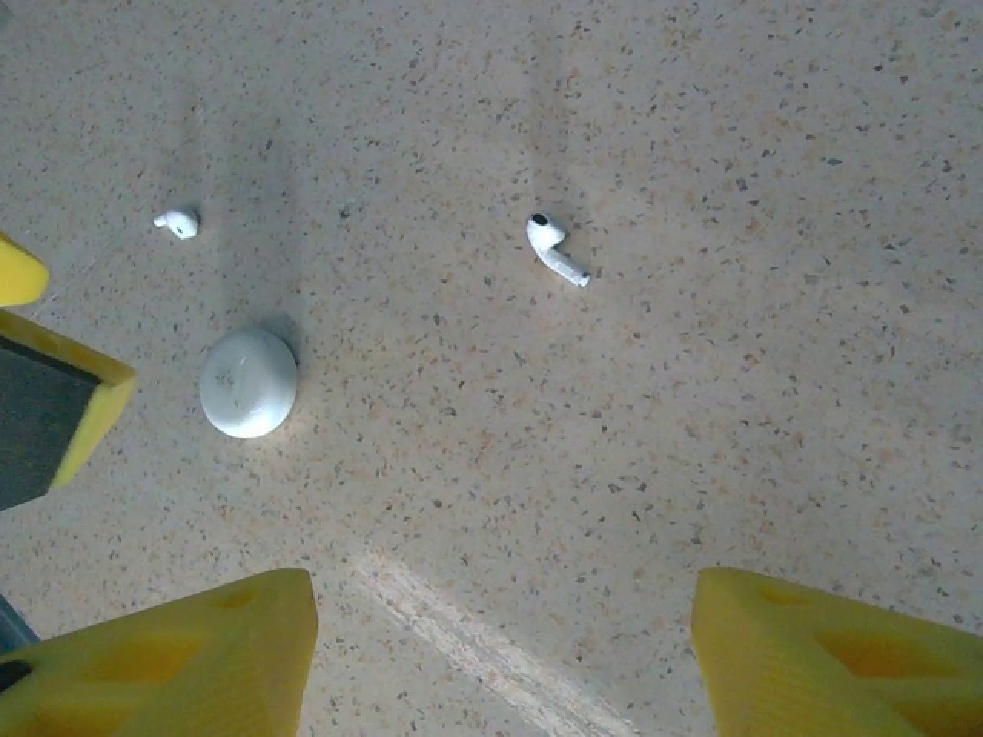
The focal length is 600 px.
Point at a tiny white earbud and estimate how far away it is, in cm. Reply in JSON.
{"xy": [544, 234], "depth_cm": 21.9}
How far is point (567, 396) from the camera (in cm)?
22.3
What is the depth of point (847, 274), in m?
0.189
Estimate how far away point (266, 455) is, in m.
0.278
